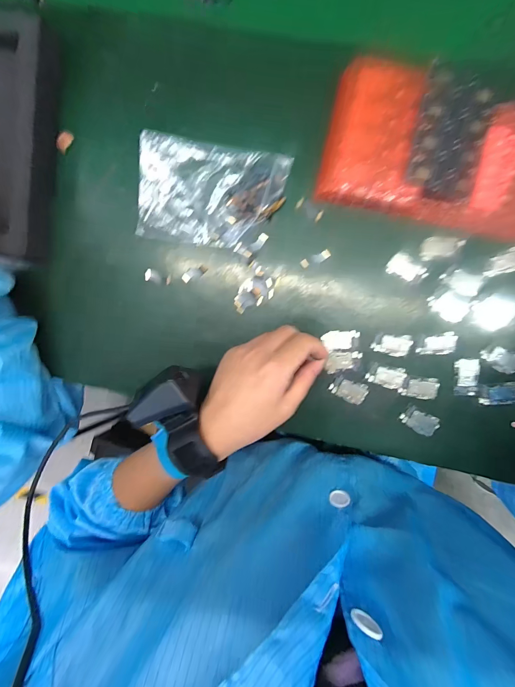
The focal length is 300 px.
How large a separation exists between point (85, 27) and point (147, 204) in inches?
7.71

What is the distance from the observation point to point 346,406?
330 millimetres

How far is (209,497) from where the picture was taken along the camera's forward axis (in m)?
0.308

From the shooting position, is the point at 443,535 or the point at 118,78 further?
the point at 118,78

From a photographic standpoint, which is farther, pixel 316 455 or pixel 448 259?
pixel 316 455

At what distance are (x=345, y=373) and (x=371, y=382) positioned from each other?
2.8 centimetres

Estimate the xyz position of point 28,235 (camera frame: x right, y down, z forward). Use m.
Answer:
(-0.235, -0.111, 0.312)

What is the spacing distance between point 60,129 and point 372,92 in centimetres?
31.9

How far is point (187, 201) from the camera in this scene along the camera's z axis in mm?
313

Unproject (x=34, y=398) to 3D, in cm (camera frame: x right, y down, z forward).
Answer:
(-23.7, 5.9, 32.2)

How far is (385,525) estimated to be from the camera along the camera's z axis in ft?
0.900

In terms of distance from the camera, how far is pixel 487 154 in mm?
283

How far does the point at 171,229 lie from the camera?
0.320 metres

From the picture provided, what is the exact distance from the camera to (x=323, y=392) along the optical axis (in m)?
0.331

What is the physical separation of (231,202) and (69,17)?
243 millimetres

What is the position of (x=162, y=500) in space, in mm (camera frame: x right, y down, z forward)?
(-97, 161, 311)

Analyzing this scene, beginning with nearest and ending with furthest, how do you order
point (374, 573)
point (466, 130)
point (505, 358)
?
point (374, 573) → point (466, 130) → point (505, 358)

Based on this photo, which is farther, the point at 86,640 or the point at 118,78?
the point at 118,78

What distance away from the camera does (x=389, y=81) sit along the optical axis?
0.874 ft

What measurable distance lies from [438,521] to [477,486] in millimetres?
952

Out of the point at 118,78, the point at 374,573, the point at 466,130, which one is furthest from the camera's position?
the point at 118,78

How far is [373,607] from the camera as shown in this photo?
0.208 meters

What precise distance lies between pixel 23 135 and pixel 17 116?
0.022 metres
